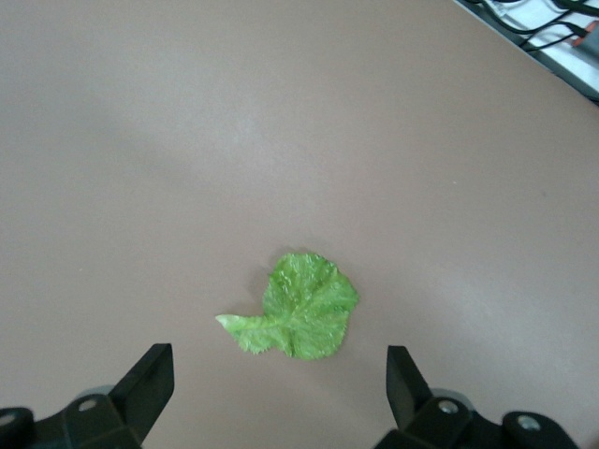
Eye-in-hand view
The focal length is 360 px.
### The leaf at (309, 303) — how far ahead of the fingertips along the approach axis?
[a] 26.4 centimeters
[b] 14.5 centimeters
[a]

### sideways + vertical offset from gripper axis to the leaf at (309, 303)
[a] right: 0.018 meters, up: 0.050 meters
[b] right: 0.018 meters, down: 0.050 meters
[b]

